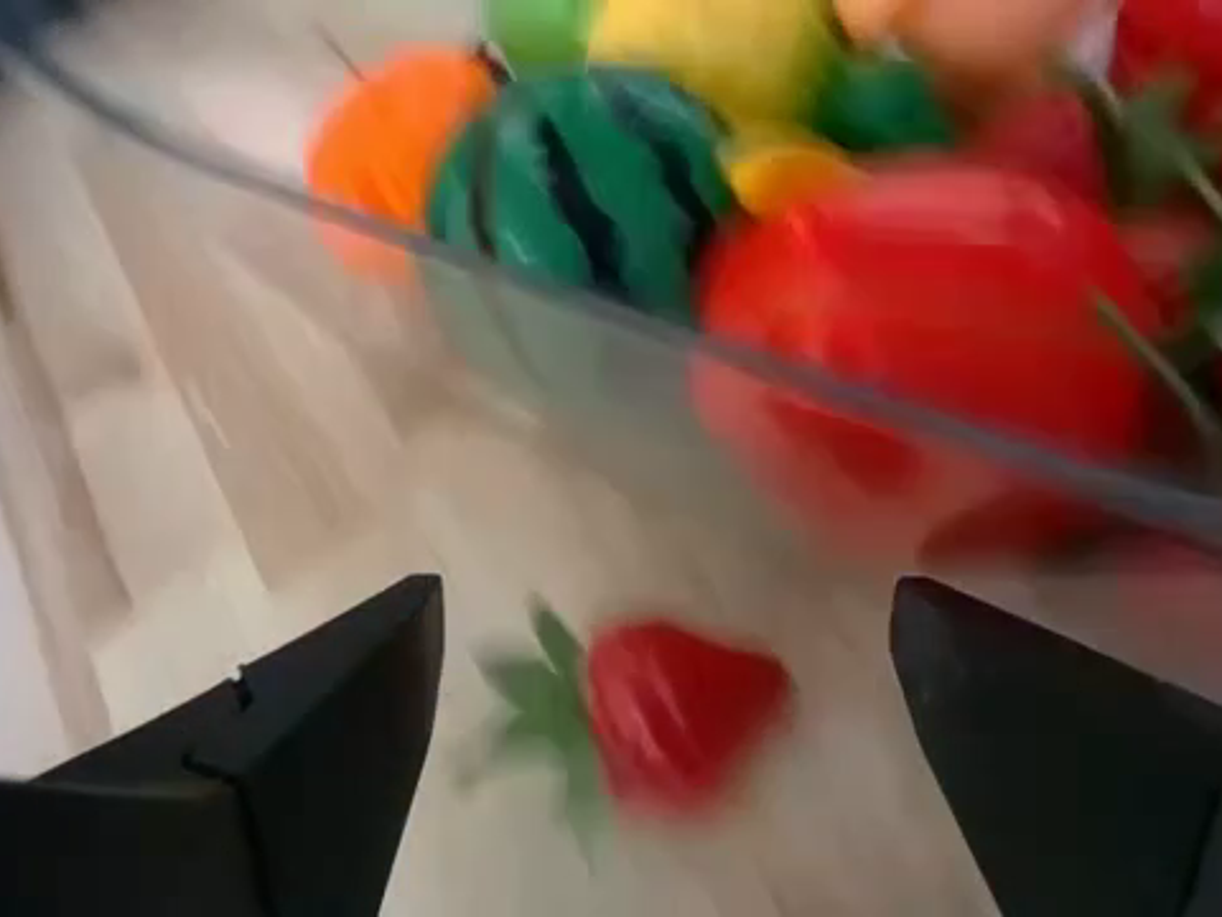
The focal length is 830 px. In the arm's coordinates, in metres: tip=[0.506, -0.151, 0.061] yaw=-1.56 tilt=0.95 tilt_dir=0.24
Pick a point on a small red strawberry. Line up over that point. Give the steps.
Small red strawberry: pixel (653, 709)
Where the gripper would land: (713, 676)
Gap right in the image ~ -0.008 m
Gap up in the image ~ -0.007 m
Image right, in the arm's axes = (cos(yaw), sin(yaw)) = (cos(-1.56), sin(-1.56)) = (0.011, -1.000)
Image up, in the arm's axes = (-sin(yaw), cos(yaw)) = (1.000, 0.011)
Move = gap right * image right + gap up * image up = -0.008 * (0.011, -1.000) + (-0.007) * (1.000, 0.011) = (-0.007, 0.008) m
New position = tip + move = (0.506, -0.151) + (-0.007, 0.008) = (0.499, -0.143) m
Length of the move = sqrt((-0.007)**2 + 0.008**2) = 0.011 m
Lined up before the move (within 0.02 m)? 0.011 < 0.02, so yes
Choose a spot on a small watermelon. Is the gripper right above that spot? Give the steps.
Small watermelon: pixel (579, 192)
Where the gripper would land: (713, 676)
Gap right in the image ~ -0.006 m
Gap up in the image ~ 0.060 m
Image right, in the arm's axes = (cos(yaw), sin(yaw)) = (cos(-1.56), sin(-1.56)) = (0.011, -1.000)
Image up, in the arm's axes = (-sin(yaw), cos(yaw)) = (1.000, 0.011)
Move = gap right * image right + gap up * image up = -0.006 * (0.011, -1.000) + 0.060 * (1.000, 0.011) = (0.060, 0.007) m
New position = tip + move = (0.506, -0.151) + (0.060, 0.007) = (0.566, -0.144) m
Length of the move = sqrt(0.060**2 + 0.007**2) = 0.060 m
Lined up (within 0.02 m)? 0.060 >= 0.02, so no
